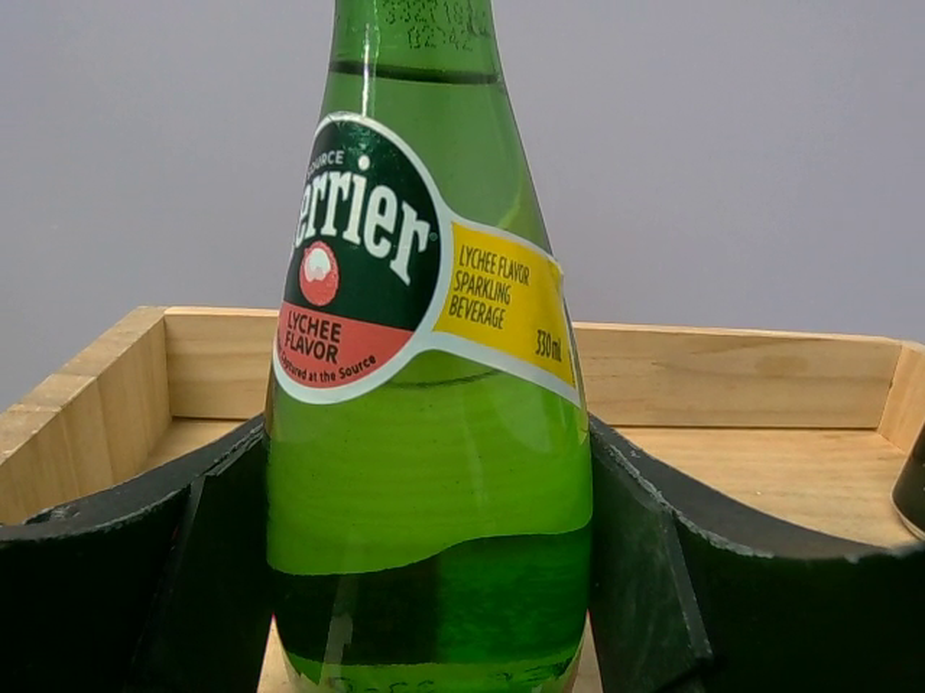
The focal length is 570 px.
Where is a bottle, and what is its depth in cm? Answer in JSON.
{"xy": [428, 469], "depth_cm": 9.1}
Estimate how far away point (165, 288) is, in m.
0.403
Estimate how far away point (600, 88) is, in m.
0.394
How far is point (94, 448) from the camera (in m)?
0.193
